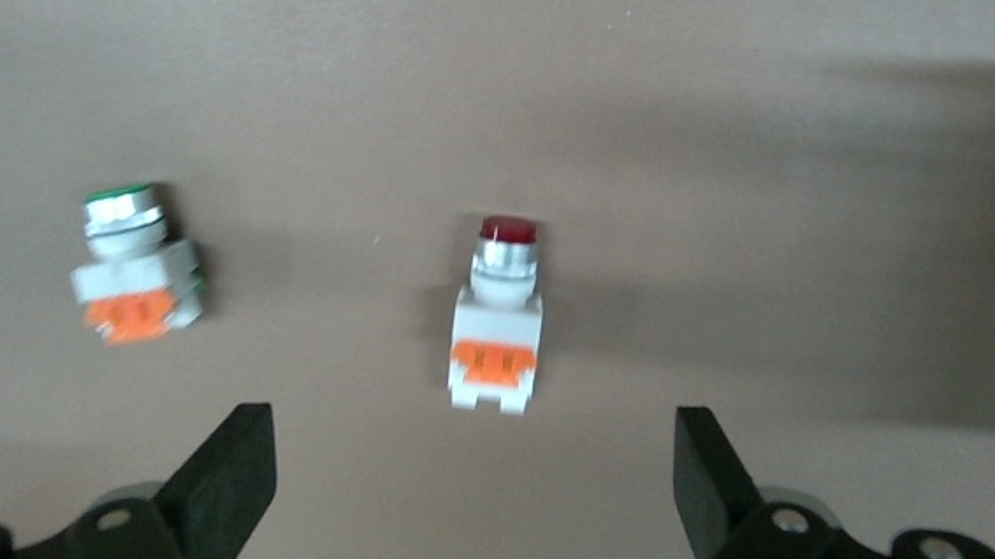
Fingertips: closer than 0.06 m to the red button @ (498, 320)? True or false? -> False
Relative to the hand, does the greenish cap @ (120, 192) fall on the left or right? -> Left
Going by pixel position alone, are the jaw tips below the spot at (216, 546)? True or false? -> False
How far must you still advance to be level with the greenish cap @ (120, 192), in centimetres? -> 12.4 cm
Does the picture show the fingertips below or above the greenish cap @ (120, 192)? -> Below
